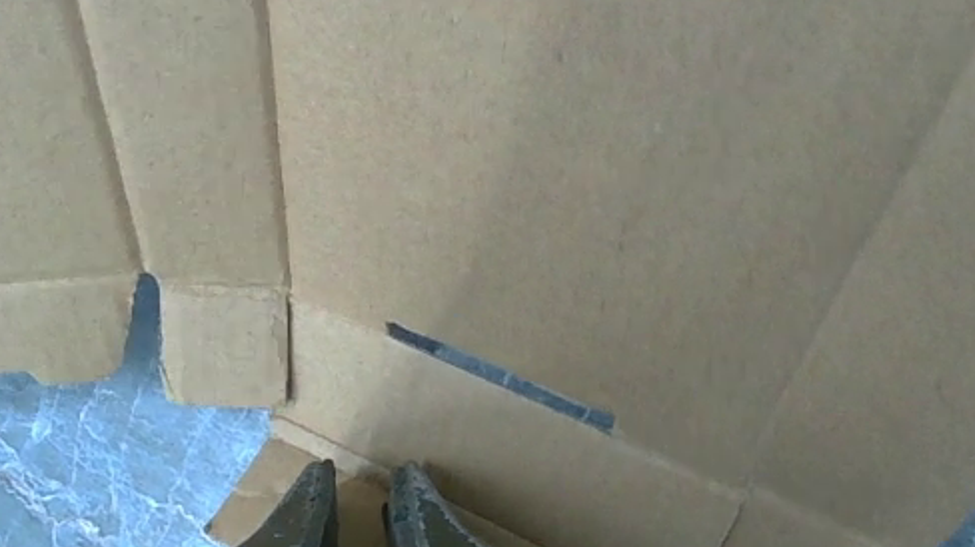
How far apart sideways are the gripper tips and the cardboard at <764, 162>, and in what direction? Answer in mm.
That's 45 mm right.
